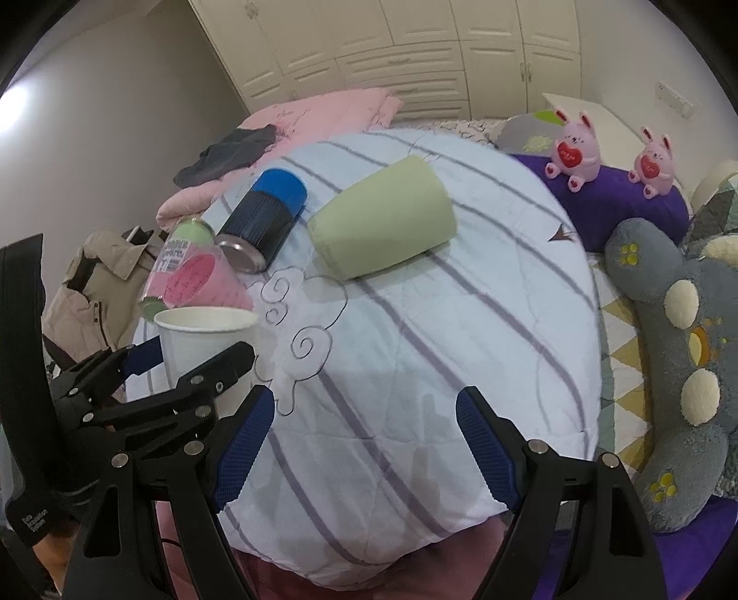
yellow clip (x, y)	Yellow clip not visible.
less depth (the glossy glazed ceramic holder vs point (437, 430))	Not visible.
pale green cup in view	True.
